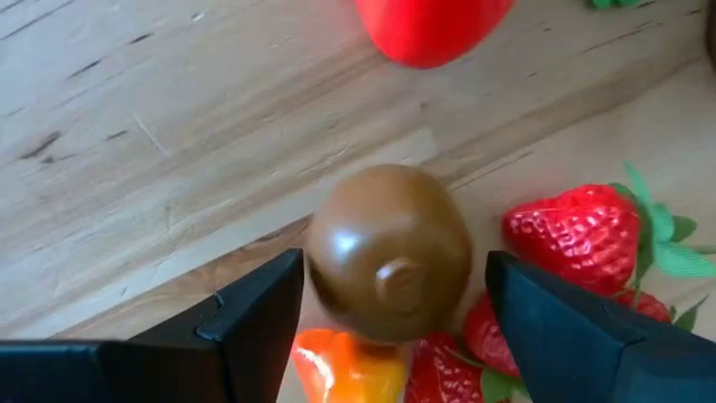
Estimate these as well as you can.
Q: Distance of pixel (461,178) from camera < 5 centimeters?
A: no
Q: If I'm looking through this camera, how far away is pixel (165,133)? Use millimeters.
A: 103 millimeters, roughly.
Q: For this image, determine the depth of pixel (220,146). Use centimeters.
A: The camera is 10.5 centimeters from pixel (220,146).
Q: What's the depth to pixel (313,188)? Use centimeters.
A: Around 11.1 centimeters.
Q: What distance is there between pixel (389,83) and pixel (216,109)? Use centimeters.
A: They're about 5.0 centimeters apart.
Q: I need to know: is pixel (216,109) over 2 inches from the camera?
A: yes
